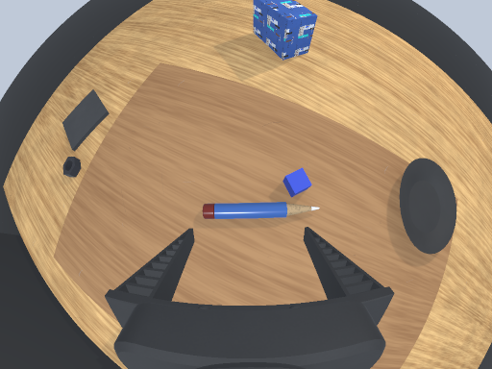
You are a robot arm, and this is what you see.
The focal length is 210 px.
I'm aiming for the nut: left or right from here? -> Left
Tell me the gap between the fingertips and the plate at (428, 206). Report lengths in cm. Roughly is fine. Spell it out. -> Thirty centimetres
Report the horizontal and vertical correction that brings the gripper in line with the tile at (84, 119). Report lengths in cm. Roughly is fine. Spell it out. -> Thirty-one centimetres left, twelve centimetres up
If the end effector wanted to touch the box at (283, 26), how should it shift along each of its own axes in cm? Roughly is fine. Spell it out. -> Five centimetres right, twenty-four centimetres up, sixteen centimetres forward
